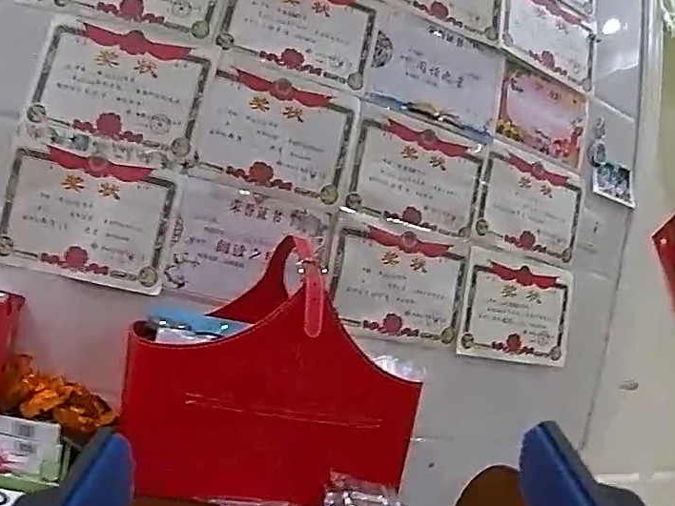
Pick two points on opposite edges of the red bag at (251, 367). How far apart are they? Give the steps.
Physical size ≈ 37.4 cm
Edge pixels: (127, 359), (404, 379)
Apparent size = sqrt((404 - 127)^2 + (379 - 359)^2) = 278 px
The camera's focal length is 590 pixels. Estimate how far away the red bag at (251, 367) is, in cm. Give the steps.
Depth = focal length * physical size / apparent size = 590 * 37.4 / 278 = 79.4 cm
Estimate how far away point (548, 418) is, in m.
1.181
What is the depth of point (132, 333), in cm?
73.7
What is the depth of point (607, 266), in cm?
122.4
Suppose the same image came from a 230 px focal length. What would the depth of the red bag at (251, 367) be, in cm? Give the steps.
Depth = focal length * physical size / apparent size = 230 * 37.4 / 278 = 30.9 cm
